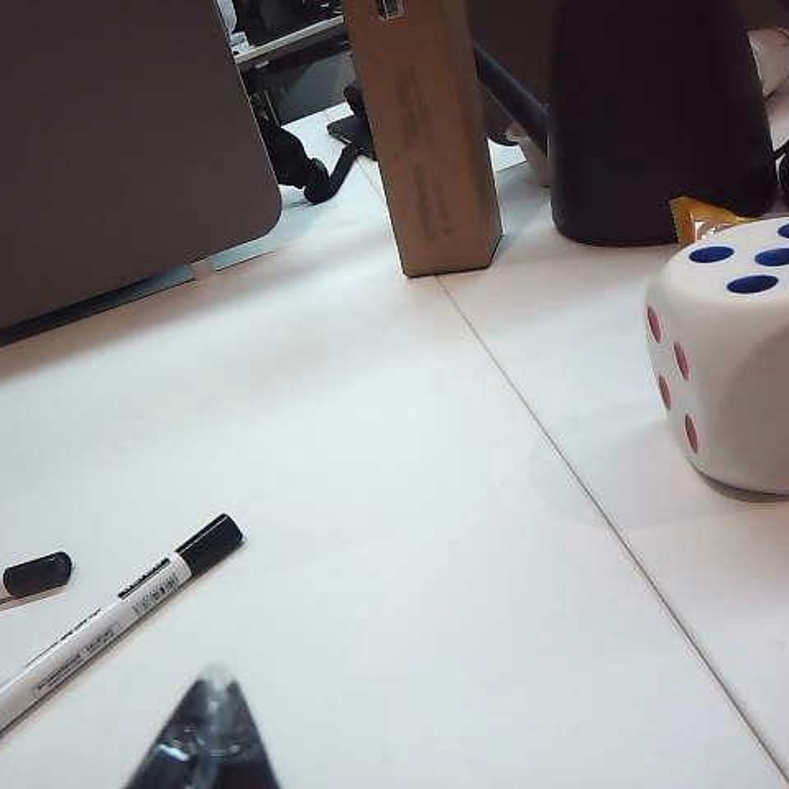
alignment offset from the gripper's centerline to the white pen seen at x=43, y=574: left by 122 mm / down by 204 mm
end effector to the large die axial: 182 mm
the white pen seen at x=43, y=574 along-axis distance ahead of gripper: 219 mm
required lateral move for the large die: right
